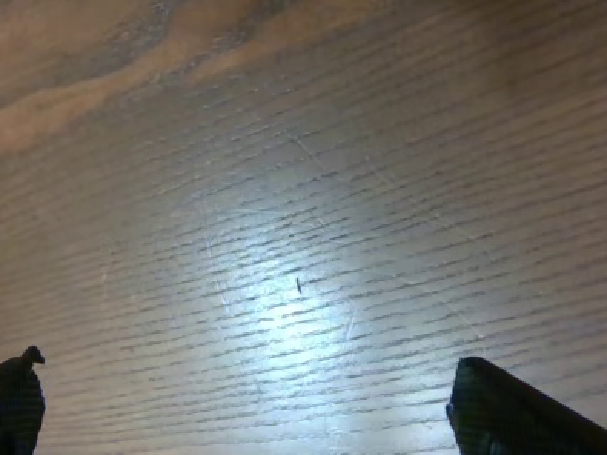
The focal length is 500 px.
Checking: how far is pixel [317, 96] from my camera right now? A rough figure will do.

Pixel [317, 96] sits 16 centimeters from the camera.

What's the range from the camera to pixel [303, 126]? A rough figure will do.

The distance between the camera and pixel [303, 126] comes out to 16 centimeters.

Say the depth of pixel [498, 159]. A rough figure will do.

From the lens, pixel [498, 159] is about 16 centimeters away.

